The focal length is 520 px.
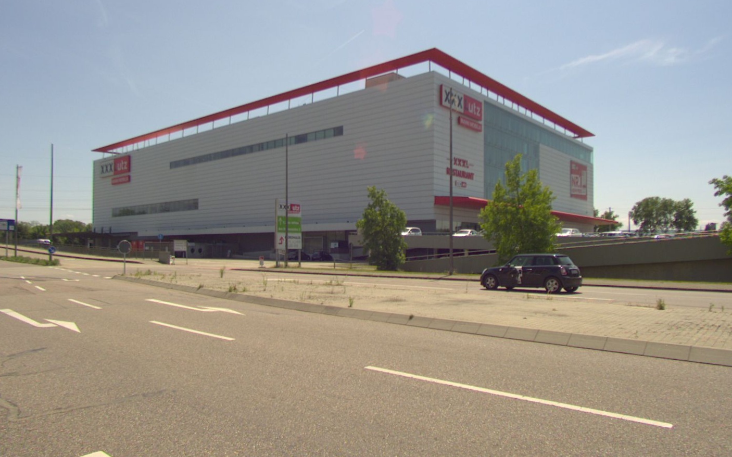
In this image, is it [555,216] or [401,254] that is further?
[401,254]

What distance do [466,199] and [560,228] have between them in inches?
1529

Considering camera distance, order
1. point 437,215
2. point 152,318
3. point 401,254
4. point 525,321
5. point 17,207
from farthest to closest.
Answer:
point 437,215, point 17,207, point 401,254, point 152,318, point 525,321

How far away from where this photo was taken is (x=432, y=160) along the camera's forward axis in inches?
3011

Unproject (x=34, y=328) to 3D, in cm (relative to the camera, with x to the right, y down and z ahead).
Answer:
(-613, 179, 924)

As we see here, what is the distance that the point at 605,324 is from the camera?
897 centimetres

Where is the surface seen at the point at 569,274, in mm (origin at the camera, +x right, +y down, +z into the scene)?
(7056, 1553, 18435)

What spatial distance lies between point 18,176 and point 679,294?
223 feet

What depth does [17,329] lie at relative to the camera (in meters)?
9.07

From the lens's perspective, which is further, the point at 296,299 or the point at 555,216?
the point at 555,216

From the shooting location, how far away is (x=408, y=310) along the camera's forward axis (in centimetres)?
1057

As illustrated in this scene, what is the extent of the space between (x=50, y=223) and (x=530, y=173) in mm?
43720

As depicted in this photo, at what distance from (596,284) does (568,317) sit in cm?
960

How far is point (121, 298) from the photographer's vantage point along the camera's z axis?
1503 centimetres

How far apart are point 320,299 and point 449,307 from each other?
349cm

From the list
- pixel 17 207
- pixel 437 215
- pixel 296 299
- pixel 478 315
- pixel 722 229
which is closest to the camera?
pixel 478 315

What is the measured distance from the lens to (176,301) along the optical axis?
1428 centimetres

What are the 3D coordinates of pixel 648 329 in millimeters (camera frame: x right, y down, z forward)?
(4202, 1471, 7973)

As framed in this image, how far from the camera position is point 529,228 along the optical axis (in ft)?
108

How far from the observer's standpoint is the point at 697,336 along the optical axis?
7.46 meters

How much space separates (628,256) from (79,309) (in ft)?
101

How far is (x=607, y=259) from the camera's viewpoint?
3368 centimetres

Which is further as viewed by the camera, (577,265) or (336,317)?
(577,265)
